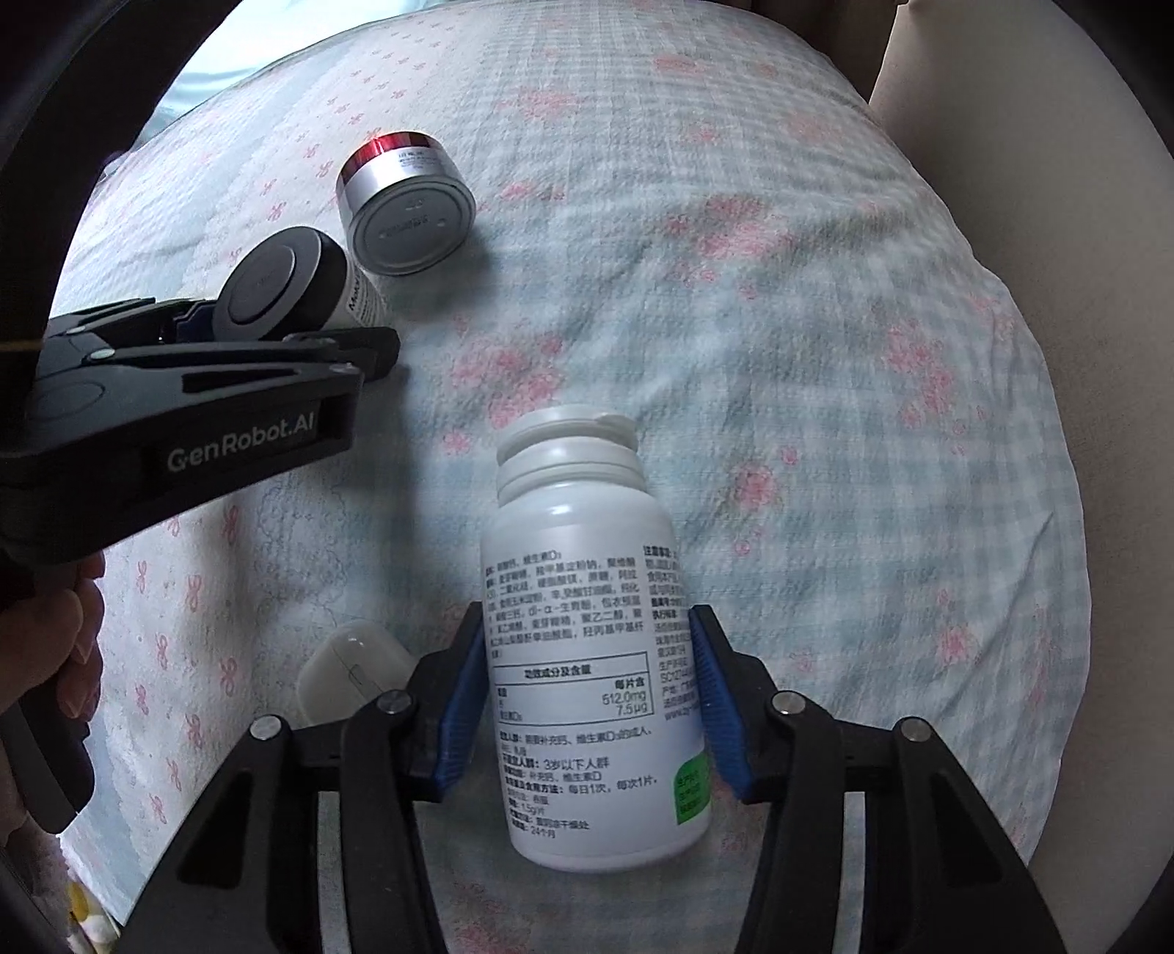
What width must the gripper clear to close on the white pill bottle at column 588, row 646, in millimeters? Approx. 44 mm
